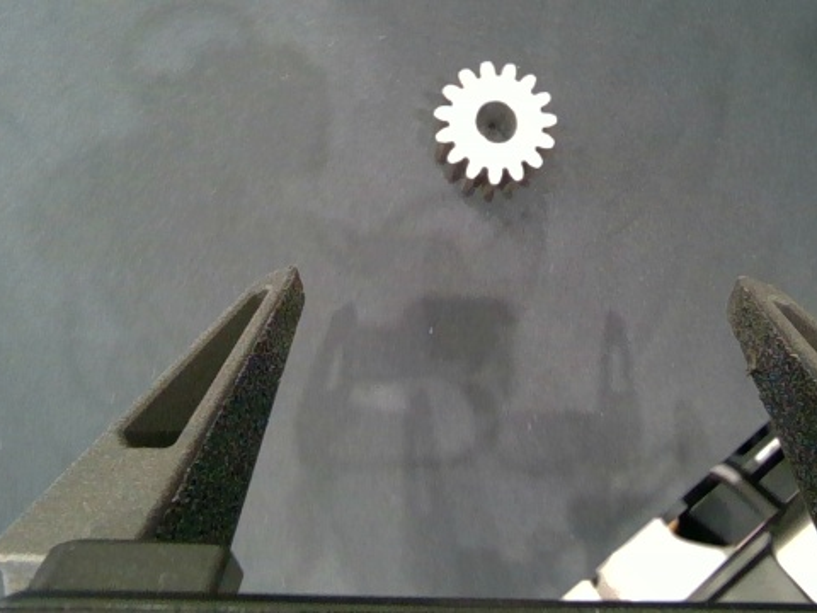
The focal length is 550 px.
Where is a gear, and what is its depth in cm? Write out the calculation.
Pixel: (494, 137)
Opposite edges: (447, 160), (533, 93)
Size in pixels = √((533 - 447)² + (160 - 93)²) = 109 px
Physical size ≈ 3.9 cm
Depth = focal length × physical size / size in pixels = 550 × 3.9 / 109 = 19.7 cm
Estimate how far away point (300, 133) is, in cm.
20.7
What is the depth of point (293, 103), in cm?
20.7
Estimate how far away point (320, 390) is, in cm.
20.8
